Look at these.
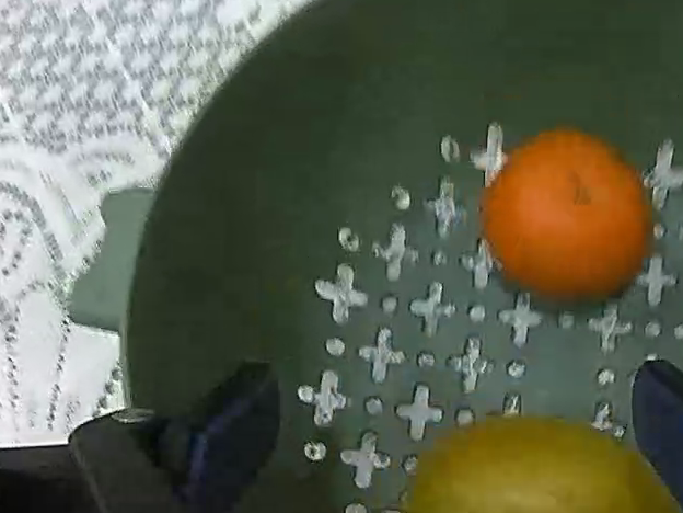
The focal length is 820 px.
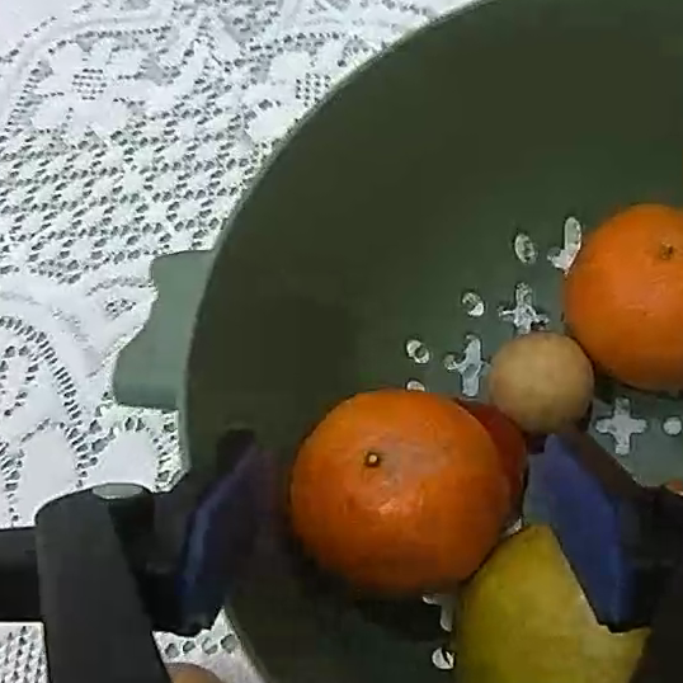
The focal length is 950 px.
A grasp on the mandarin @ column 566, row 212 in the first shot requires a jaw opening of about 1.9 inches.
